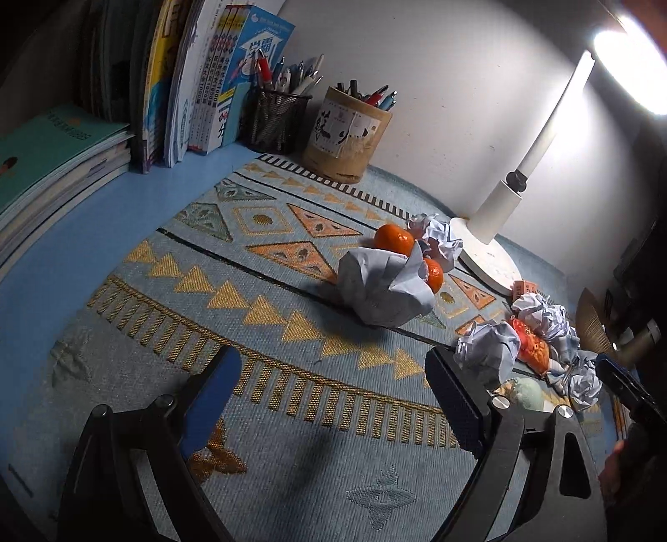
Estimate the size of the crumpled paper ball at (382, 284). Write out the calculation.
Real size ≈ 5.7 cm
Opposite edges: (372, 249), (396, 327)
Size in pixels = √((396 − 372)² + (327 − 249)²) = 82 px
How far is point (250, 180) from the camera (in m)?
0.27
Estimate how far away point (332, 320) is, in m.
0.18
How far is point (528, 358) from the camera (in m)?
0.22
